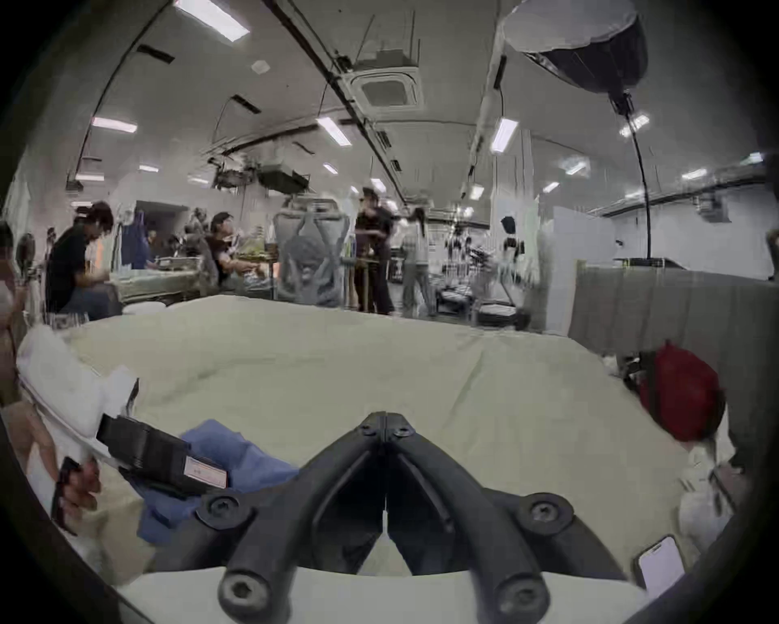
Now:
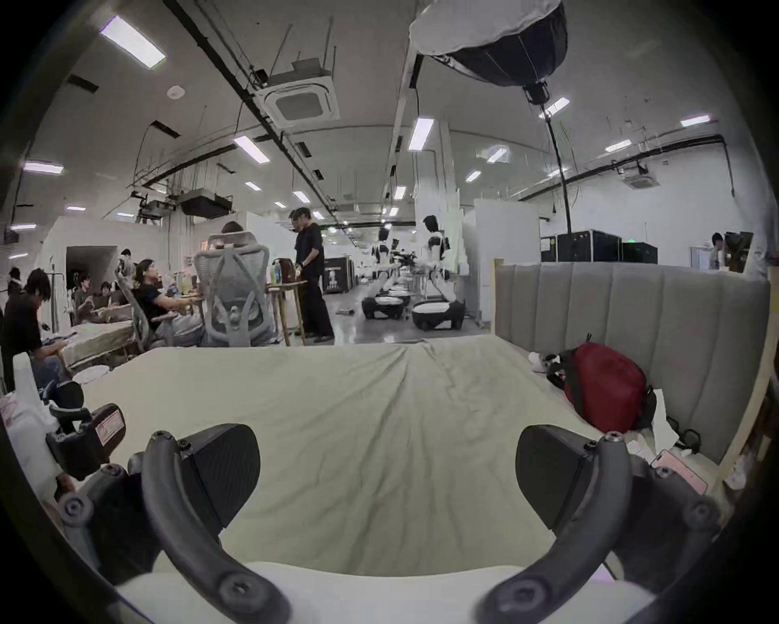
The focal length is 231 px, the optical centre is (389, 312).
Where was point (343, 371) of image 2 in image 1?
[418, 340]
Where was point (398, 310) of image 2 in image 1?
[462, 309]
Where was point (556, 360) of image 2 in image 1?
[635, 360]
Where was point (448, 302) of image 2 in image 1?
[515, 307]
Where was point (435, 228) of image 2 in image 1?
[512, 230]
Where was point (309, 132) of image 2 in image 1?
[391, 122]
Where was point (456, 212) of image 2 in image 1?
[533, 218]
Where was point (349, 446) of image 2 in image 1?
[430, 404]
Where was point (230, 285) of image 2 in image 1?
[306, 247]
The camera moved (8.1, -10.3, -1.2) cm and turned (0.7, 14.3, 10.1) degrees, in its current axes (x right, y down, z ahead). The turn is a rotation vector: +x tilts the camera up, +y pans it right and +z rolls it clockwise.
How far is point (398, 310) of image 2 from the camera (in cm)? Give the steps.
Match in image 1: (462, 309)
Lens distortion: small
Corrected for the turn = (462, 309) rotated by (-0.7, -14.3, -10.1) degrees = (401, 305)
Disparity in y = 305 - 310 = -5 px, too small to triangulate
Estimated depth: about 384.0 cm
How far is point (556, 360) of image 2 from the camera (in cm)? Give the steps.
Match in image 1: (635, 360)
Lens distortion: too large to triangulate
Estimated depth: about 53.0 cm
